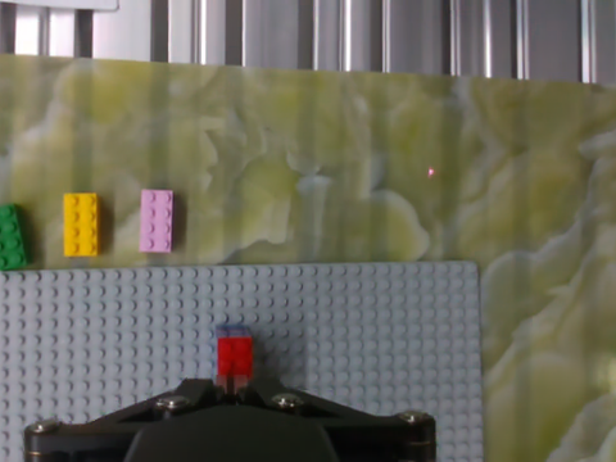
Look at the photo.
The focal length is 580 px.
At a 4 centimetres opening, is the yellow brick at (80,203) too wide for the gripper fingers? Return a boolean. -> false
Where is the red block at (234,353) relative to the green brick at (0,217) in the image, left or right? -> right
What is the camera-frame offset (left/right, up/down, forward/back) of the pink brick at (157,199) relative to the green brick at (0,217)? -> 8 centimetres to the right, 1 centimetre up, 1 centimetre forward
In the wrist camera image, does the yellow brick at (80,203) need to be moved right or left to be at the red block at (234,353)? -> right
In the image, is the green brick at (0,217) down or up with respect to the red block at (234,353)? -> up
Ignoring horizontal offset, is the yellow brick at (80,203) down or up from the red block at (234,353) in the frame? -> up
